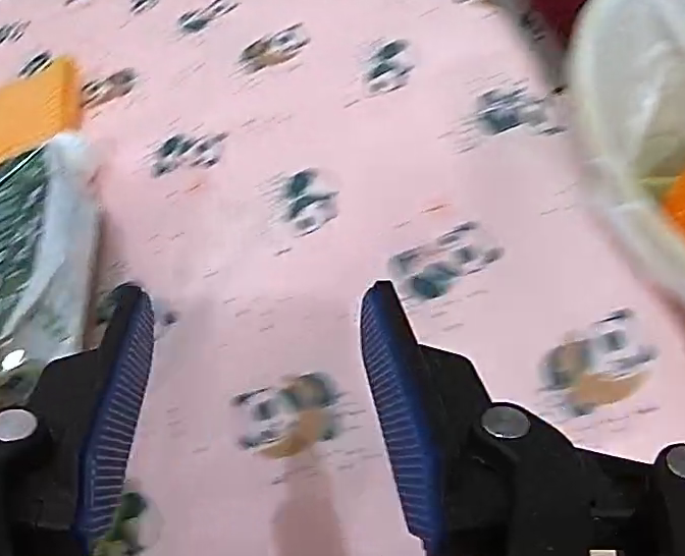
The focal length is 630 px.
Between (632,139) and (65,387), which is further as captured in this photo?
(632,139)

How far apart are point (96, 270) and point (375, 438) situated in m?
0.143

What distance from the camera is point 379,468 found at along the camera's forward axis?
0.191 meters

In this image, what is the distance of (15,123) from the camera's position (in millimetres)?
309

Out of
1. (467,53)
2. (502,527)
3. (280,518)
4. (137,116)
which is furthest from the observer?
(137,116)

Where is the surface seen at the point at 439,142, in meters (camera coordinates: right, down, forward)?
(0.041, -0.055, 0.255)

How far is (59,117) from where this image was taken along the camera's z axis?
30.3 cm

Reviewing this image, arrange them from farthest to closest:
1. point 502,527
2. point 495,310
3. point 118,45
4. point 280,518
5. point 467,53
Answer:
point 118,45 > point 467,53 > point 495,310 > point 280,518 > point 502,527

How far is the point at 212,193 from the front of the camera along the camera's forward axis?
0.271 meters

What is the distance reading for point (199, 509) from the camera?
19.6cm

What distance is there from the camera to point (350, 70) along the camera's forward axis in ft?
0.960

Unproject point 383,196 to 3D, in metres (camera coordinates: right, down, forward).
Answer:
(0.016, -0.032, 0.249)

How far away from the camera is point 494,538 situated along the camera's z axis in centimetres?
7.4

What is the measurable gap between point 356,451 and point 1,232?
16.2 centimetres

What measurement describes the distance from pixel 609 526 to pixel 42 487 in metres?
0.074

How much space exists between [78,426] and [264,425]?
5.11 inches

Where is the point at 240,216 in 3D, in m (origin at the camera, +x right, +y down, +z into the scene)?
(-0.043, -0.025, 0.260)

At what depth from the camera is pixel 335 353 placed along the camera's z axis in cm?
21.6

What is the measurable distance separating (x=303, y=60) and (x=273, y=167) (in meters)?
0.071

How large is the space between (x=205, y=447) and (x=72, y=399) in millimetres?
127

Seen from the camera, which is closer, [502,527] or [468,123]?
[502,527]

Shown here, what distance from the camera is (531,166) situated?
0.234 meters

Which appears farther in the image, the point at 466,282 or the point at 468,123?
the point at 468,123
